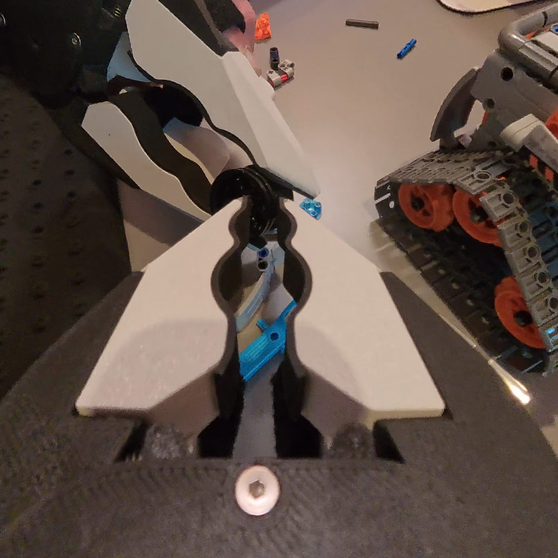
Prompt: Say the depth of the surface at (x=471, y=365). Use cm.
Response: Roughly 7.6 centimetres

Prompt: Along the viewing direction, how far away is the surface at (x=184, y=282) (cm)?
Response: Roughly 9.0 centimetres

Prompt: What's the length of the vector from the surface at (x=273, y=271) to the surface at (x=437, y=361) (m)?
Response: Roughly 0.165 metres

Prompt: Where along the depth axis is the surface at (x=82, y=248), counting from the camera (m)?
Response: Roughly 0.228 metres

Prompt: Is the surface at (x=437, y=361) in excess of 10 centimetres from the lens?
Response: Nope

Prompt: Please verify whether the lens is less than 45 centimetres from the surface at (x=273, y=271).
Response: Yep

